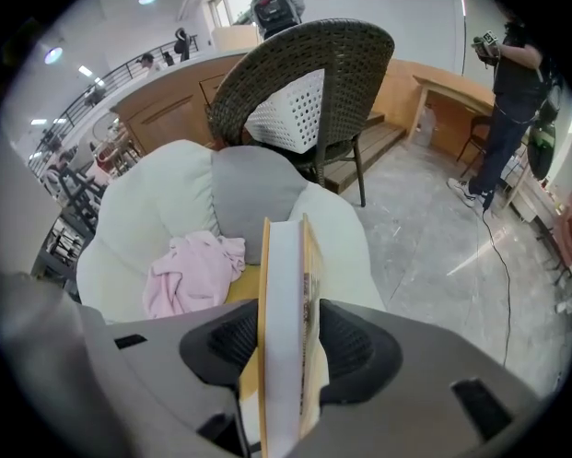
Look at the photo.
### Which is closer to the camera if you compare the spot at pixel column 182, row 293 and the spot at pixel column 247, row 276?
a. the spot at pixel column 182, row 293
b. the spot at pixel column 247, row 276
a. the spot at pixel column 182, row 293

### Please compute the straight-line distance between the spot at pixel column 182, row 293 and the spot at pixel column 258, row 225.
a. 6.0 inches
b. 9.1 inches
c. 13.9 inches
b. 9.1 inches

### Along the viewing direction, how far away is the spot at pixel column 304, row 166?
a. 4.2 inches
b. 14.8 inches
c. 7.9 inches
b. 14.8 inches

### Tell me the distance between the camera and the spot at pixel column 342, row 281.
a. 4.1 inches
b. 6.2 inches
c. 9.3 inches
c. 9.3 inches

